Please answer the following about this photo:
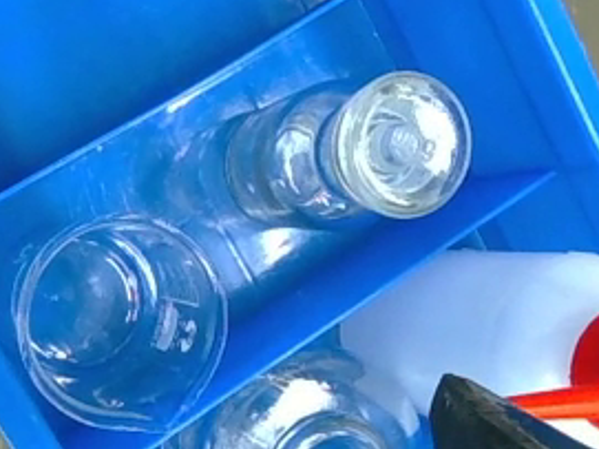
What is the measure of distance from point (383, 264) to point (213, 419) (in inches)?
2.96

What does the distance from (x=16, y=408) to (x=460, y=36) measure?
18.5 cm

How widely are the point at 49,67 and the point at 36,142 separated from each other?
0.03m

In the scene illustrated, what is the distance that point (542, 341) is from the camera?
23.4 centimetres

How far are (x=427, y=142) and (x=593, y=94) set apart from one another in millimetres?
65

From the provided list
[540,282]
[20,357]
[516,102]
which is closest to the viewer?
[20,357]

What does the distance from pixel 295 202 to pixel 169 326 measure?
0.06 metres

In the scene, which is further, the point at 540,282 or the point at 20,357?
the point at 540,282

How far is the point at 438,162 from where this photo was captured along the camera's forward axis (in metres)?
0.24

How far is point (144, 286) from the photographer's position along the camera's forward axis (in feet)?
0.77

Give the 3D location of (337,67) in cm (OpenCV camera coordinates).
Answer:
(1.3, -5.7, 32.9)

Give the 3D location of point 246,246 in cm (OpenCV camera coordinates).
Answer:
(-2.0, 0.8, 31.5)

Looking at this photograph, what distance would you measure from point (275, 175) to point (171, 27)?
7.4 centimetres

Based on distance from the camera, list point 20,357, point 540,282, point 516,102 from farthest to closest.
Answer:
point 516,102 → point 540,282 → point 20,357

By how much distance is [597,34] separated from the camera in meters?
0.38

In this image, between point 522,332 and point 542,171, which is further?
point 542,171

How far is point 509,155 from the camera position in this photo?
304 millimetres

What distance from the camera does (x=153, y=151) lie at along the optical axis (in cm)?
30.1

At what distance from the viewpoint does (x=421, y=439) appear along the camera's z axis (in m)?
0.30

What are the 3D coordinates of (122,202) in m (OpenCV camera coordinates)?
(-0.062, -0.008, 0.297)

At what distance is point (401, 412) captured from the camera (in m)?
0.28

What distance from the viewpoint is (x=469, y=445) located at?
13.2 centimetres

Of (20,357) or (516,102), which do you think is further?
(516,102)
